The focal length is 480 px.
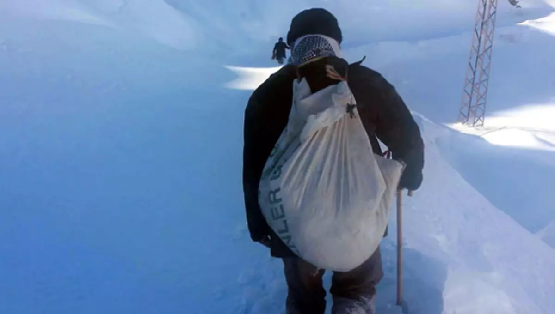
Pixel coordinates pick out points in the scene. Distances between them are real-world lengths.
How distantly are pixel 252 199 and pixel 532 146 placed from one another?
7748 millimetres

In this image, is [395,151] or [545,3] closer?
[395,151]

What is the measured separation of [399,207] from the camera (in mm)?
2084

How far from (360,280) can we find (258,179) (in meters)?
0.51

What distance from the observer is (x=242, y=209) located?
4148 millimetres

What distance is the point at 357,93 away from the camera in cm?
152

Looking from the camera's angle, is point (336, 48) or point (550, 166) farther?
point (550, 166)

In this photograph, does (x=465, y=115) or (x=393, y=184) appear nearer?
(x=393, y=184)

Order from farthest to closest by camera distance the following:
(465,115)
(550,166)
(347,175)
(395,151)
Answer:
(465,115) → (550,166) → (395,151) → (347,175)

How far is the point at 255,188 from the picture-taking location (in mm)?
1639

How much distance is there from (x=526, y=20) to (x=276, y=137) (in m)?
29.2

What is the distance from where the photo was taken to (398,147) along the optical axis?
1646 millimetres

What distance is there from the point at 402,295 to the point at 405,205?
1.31 meters

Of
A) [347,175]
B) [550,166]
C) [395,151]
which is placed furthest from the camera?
[550,166]

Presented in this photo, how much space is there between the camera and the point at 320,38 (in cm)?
155

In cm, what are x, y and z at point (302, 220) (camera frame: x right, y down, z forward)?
(7, 19, 140)

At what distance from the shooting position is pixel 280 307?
8.38 feet

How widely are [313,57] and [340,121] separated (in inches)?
9.6

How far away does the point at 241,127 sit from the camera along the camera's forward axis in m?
6.60

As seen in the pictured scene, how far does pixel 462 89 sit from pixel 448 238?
1297 cm

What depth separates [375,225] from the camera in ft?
4.72

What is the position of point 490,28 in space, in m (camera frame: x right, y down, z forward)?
(10.05, -6.07, 22.56)

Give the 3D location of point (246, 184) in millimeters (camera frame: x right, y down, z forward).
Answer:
(-106, 97, 1656)
